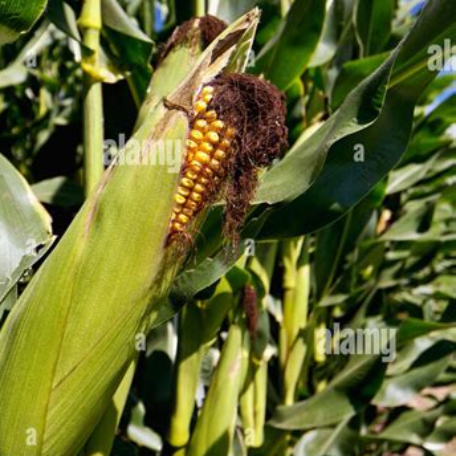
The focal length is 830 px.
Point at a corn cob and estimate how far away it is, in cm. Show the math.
Pixel: (227, 149)
Endpoints: (170, 243), (259, 78)
Span in the image = √((259 − 170)² + (243 − 78)²) = 187 px
Actual span ≈ 8.5 cm
Depth = focal length × actual span / span in the image = 830 × 8.5 / 187 = 37.7 cm
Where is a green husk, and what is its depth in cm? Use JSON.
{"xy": [85, 316], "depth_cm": 35.5}
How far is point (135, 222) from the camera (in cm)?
35.5
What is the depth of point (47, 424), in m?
0.354
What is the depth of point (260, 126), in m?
0.382
